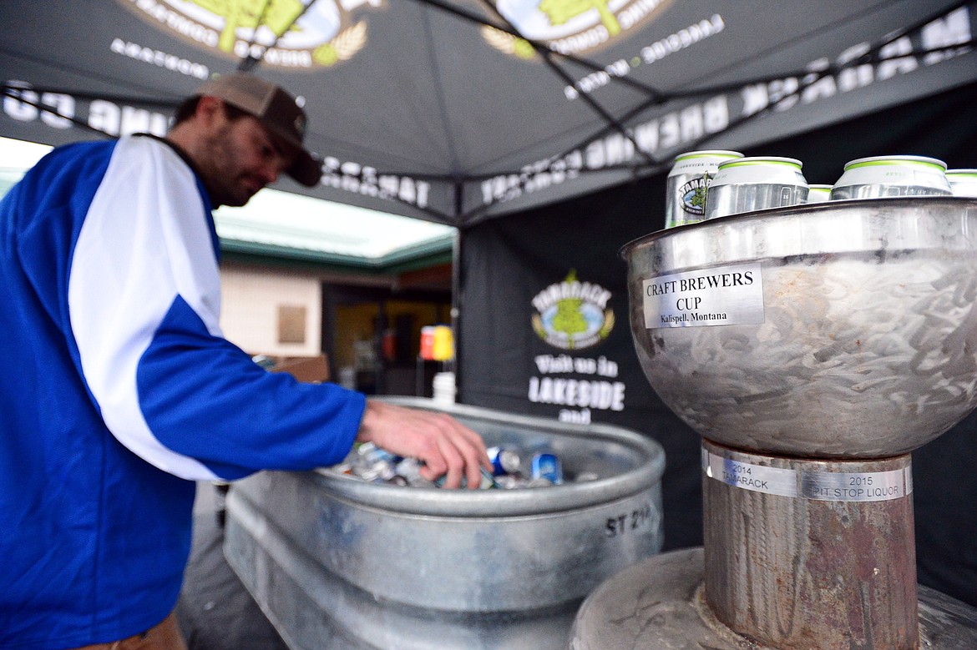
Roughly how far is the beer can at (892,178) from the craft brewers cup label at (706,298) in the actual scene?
138 mm
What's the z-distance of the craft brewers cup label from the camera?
346 mm
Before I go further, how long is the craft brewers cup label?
75 mm
